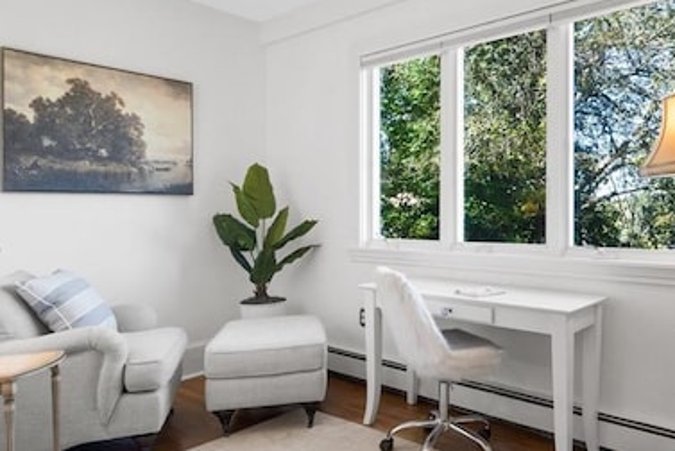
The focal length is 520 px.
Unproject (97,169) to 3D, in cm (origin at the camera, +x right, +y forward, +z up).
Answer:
(-149, 370, 37)

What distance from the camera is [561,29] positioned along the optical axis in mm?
2609

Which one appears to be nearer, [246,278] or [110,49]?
[110,49]

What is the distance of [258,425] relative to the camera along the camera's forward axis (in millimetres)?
3078

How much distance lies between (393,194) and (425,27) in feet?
3.68

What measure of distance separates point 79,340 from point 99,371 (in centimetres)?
18

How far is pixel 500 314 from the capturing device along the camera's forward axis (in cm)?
237

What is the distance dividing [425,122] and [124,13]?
2143 millimetres

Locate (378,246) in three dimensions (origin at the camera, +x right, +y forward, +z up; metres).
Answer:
(0.31, 3.68, -0.14)

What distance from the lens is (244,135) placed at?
4.43 metres

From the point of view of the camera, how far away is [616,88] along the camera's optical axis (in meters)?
2.45

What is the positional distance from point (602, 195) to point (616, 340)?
734 mm

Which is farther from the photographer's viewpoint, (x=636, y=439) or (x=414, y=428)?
(x=414, y=428)

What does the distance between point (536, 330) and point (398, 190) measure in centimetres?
164

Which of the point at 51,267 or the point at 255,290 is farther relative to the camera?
the point at 255,290

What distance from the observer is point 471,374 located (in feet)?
7.52

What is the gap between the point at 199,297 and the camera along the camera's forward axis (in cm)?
423

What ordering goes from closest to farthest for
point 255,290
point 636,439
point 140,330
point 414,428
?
point 636,439 → point 414,428 → point 140,330 → point 255,290

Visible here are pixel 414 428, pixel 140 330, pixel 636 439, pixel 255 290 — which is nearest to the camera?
pixel 636 439

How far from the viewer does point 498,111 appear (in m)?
2.99

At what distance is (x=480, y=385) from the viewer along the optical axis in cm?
295

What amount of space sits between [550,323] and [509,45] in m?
1.66

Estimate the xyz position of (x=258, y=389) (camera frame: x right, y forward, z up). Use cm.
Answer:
(-39, 292, -87)
